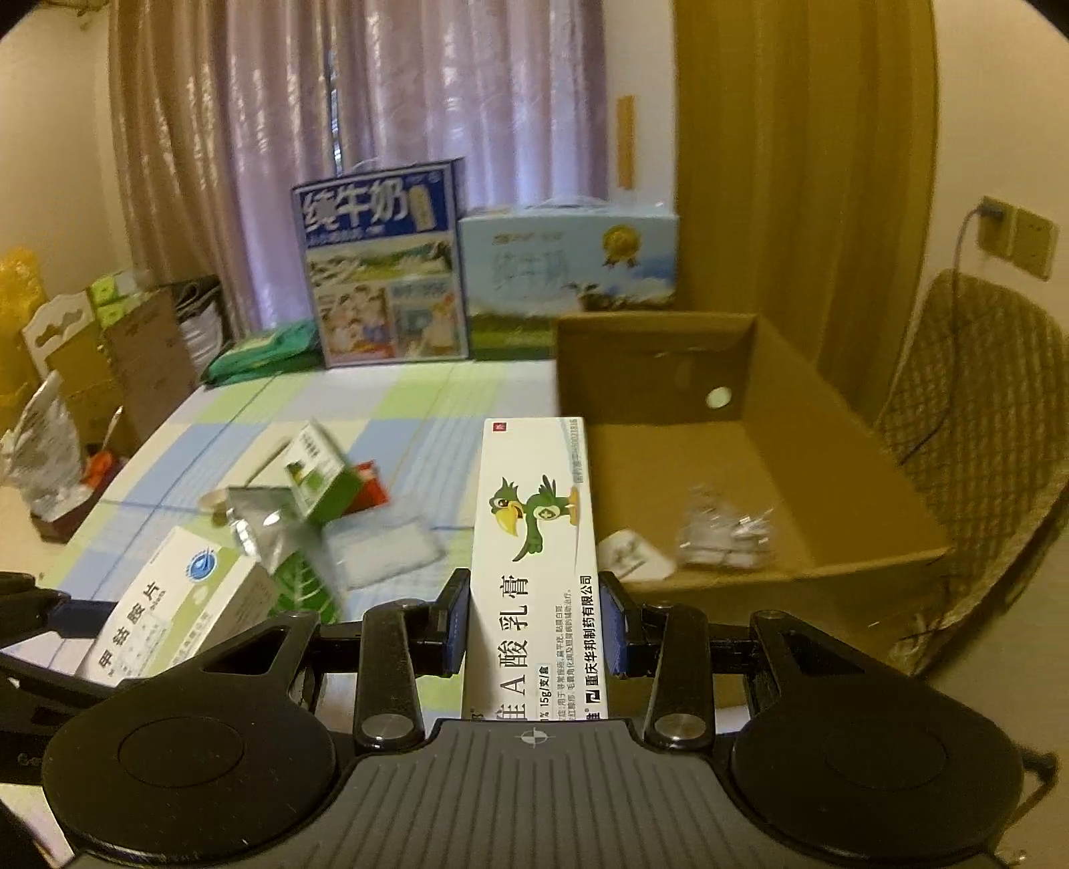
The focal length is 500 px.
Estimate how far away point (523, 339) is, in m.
0.664
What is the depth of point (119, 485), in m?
0.490
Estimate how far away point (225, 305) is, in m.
1.487
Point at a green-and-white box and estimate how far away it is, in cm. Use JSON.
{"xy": [536, 665], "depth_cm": 11.8}
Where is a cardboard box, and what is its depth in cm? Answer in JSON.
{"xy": [540, 263], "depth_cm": 59.9}
